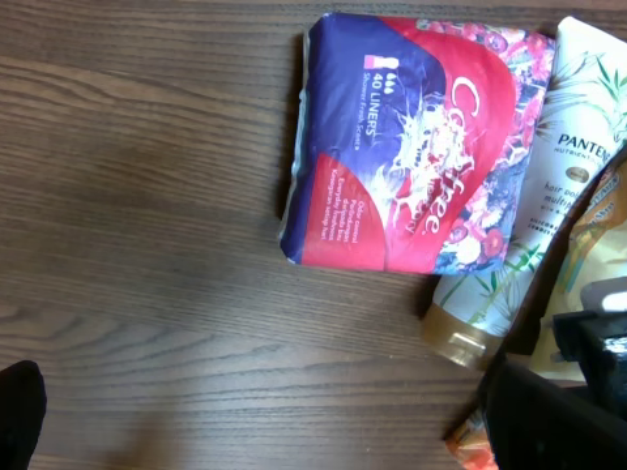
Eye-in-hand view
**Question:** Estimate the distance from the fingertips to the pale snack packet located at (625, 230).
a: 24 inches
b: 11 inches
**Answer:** b

